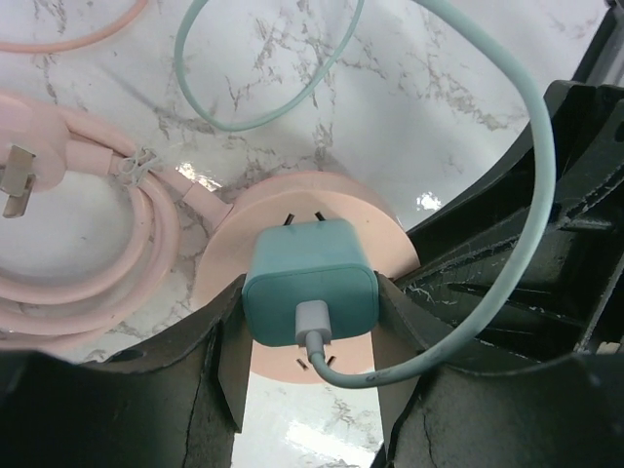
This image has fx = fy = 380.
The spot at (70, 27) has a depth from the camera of 0.160 m.
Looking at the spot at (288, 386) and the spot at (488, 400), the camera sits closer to the spot at (488, 400).
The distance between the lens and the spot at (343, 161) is 0.230 m.
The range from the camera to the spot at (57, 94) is 0.160 m.
